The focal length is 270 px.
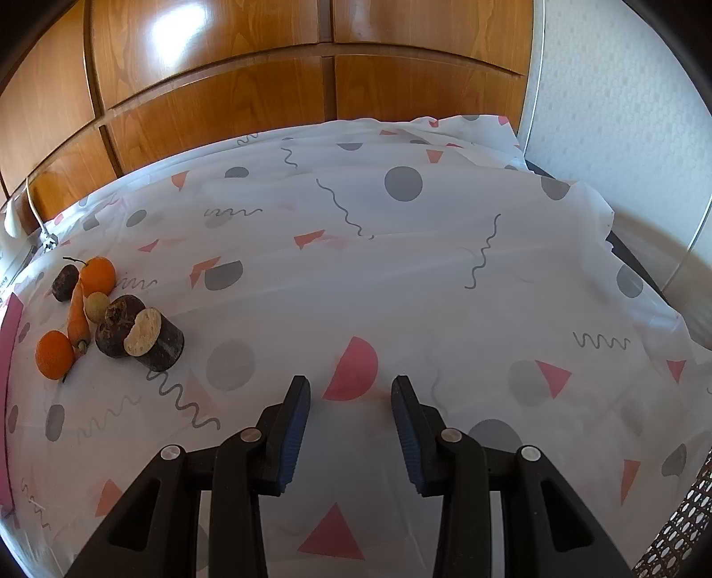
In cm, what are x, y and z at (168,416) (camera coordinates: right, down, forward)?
(-9.6, 5.6, 11.4)

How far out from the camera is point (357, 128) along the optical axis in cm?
34.4

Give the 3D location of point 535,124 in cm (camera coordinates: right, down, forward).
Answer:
(36.0, -36.2, 34.7)

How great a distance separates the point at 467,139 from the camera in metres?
0.313

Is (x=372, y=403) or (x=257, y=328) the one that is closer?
(x=372, y=403)

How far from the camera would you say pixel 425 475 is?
0.062m

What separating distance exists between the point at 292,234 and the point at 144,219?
7.92 inches

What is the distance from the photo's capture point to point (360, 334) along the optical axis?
0.475 feet

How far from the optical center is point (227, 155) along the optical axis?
31.0cm

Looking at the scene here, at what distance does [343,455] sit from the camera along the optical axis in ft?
0.345

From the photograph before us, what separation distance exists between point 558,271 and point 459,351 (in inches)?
5.11

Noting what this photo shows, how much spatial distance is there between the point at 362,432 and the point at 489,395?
0.216 feet

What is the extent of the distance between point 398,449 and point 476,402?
0.149 ft

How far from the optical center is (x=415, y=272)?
0.568 ft

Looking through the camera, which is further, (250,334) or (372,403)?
(250,334)

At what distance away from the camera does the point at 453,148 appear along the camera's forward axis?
288 millimetres

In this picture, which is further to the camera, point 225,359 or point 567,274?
point 567,274
